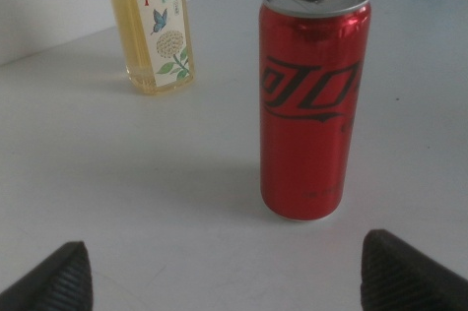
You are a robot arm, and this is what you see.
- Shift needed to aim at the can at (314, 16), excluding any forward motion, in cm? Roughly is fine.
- Right 4 centimeters, up 6 centimeters.
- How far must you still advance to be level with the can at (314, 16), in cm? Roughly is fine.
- 11 centimeters.
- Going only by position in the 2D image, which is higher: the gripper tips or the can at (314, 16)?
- The can at (314, 16).
